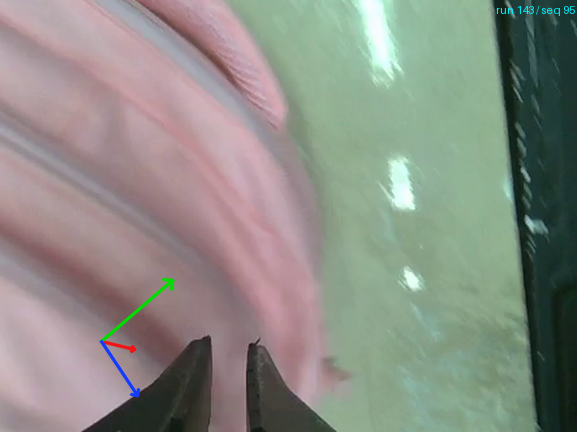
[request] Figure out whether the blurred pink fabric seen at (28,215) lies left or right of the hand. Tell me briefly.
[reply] Left, as far as I can tell.
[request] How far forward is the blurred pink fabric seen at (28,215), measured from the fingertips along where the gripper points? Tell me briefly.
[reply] Looks like 104 millimeters.
